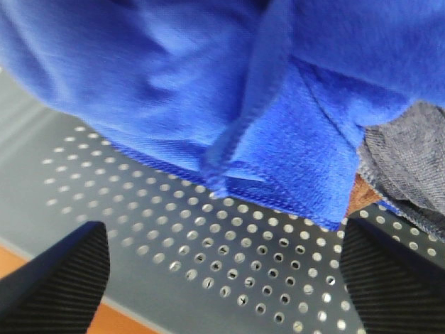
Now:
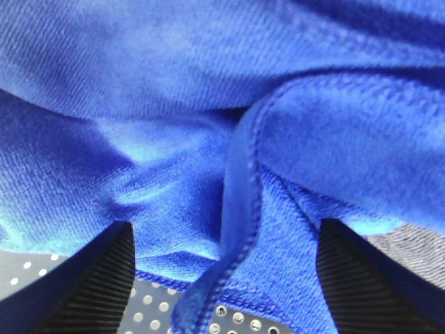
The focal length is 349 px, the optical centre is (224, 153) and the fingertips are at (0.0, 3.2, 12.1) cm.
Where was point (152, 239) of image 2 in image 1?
[176, 124]
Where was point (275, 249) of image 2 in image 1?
[285, 134]
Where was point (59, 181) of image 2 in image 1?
[106, 48]
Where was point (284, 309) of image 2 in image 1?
[288, 187]
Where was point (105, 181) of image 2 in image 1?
[143, 60]
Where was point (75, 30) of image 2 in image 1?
out of view
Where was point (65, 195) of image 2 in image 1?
[111, 61]
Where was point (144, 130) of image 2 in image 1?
[181, 15]
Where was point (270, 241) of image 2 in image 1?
[282, 127]
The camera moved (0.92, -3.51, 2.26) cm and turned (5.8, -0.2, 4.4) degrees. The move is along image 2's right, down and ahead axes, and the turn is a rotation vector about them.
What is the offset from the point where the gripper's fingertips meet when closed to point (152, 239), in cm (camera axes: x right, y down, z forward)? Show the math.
In image 1: (176, 124)
Lens distortion: small
Without the rotation = (176, 124) rotated by (-5.8, 0.2, -4.4) degrees = (177, 163)
Disparity in y = 163 - 239 = -76 px
Pixels from centre = 163 - 153 = 10 px
Depth = (focal length * move down - pixels from centre * move ahead) / disparity = (349 * (-3.51) - 10 * 2.26) / (-76) = (-1224.99 - 22.6) / (-76) = -1247.59 / (-76) = 16.4 cm
Right of the camera = (x - centre x) * depth / focal length = (152 - 224) * 16.4 / 349 = -3.4 cm
Down from the camera = (y - centre y) * depth / focal length = (239 - 153) * 16.4 / 349 = 4.0 cm
Offset = (right, down, depth) - fingertips = (-3.4, 4.0, 16.4) - (0.0, 3.2, 12.1) = (-3.4, 0.8, 4.3) cm
Between the fingers? no
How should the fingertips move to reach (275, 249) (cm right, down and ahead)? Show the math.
In image 1: (285, 134)
Lens distortion: small
Without the rotation = (285, 134) rotated by (-5.8, 0.2, -4.4) degrees = (286, 165)
Disparity in y = 165 - 249 = -84 px
Pixels from centre = 165 - 153 = 12 px
Depth = (focal length * move down - pixels from centre * move ahead) / disparity = (349 * (-3.51) - 12 * 2.26) / (-84) = (-1224.99 - 27.12) / (-84) = -1252.11 / (-84) = 14.9 cm
Right of the camera = (x - centre x) * depth / focal length = (275 - 224) * 14.9 / 349 = 2.2 cm
Down from the camera = (y - centre y) * depth / focal length = (249 - 153) * 14.9 / 349 = 4.1 cm
Offset = (right, down, depth) - fingertips = (2.2, 4.1, 14.9) - (0.0, 3.2, 12.1) = (2.2, 0.9, 2.8) cm
Between the fingers? no
